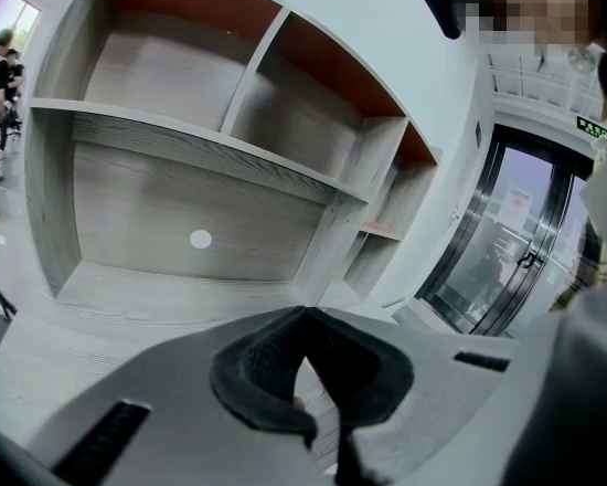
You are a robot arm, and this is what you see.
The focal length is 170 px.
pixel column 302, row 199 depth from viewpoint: 418 mm
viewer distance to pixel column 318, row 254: 471 mm
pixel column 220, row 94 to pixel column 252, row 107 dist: 68 mm
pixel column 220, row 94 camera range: 224 mm
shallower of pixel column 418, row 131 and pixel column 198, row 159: Pixel column 198, row 159
